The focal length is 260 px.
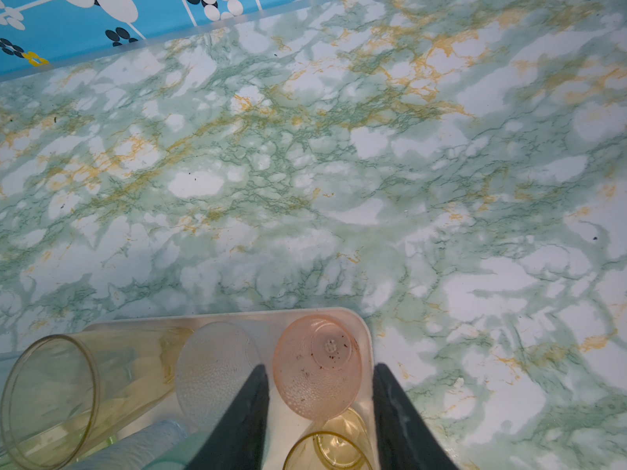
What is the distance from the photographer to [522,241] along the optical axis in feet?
0.884

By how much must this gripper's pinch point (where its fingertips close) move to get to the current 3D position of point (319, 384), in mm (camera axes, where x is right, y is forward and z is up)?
(4, 114, -62)

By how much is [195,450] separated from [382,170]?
30.6 cm

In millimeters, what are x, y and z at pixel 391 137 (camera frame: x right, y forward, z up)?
(97, 320, 113)

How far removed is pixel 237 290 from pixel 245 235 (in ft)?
0.214

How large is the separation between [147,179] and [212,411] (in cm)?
32.0

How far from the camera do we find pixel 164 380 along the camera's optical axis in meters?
0.262

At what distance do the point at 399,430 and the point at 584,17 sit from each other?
47.4 cm

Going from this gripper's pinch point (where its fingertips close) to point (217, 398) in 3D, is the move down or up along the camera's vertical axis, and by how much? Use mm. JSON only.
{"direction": "down", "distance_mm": 70}

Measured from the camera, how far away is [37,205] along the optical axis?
42.8cm

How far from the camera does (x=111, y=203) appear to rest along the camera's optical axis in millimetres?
397

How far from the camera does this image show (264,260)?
327mm

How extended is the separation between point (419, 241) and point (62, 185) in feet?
1.771

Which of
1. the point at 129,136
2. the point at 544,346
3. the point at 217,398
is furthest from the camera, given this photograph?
the point at 129,136

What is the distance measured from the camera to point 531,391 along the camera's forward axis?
9.67 inches

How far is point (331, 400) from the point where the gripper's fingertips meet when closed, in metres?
0.132

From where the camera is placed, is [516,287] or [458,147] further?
[458,147]

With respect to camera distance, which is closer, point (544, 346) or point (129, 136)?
point (544, 346)

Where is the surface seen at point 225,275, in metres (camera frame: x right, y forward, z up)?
(-0.110, 0.335, -0.047)

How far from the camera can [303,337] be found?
21.8cm

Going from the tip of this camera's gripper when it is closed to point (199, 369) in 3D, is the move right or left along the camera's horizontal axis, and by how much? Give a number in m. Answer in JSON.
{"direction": "left", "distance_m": 0.092}

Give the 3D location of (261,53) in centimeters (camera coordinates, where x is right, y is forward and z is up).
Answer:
(-7.7, 38.8, 25.5)

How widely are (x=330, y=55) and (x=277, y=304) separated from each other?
32.3 cm

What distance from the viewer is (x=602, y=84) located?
27.9cm

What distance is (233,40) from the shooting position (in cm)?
40.4

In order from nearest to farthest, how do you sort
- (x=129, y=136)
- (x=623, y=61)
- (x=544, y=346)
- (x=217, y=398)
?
1. (x=217, y=398)
2. (x=544, y=346)
3. (x=623, y=61)
4. (x=129, y=136)

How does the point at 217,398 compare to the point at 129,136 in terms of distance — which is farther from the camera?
the point at 129,136
